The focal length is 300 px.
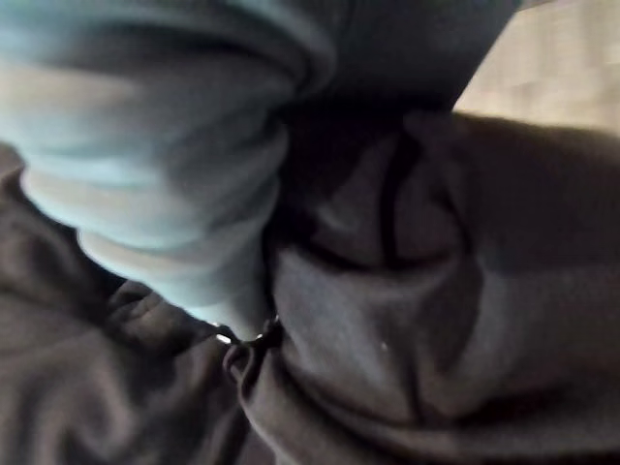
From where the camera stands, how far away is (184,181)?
8.7 centimetres

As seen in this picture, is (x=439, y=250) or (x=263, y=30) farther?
(x=439, y=250)

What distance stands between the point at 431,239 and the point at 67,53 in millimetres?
87

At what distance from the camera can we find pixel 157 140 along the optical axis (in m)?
0.079

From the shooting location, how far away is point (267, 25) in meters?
0.054

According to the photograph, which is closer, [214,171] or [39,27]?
[39,27]

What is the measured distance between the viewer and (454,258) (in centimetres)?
8.2

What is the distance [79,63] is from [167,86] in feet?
0.063

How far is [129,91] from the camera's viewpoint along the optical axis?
67 mm

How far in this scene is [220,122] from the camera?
0.265 feet

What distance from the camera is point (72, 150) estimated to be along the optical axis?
6.6 centimetres

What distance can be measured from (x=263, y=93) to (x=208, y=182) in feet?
0.104

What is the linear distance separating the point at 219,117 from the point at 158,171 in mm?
24

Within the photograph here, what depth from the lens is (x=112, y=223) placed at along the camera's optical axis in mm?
86

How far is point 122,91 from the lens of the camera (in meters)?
0.065

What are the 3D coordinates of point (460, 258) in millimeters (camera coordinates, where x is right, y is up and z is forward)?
(44, -3, 82)

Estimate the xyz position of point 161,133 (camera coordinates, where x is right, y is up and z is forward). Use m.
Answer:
(-0.034, 0.029, 0.078)

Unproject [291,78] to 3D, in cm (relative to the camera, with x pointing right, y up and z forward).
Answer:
(-0.1, 3.6, 6.6)

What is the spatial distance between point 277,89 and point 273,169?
0.024 m

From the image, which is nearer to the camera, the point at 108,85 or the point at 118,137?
the point at 108,85

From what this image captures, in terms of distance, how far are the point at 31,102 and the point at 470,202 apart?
0.347ft
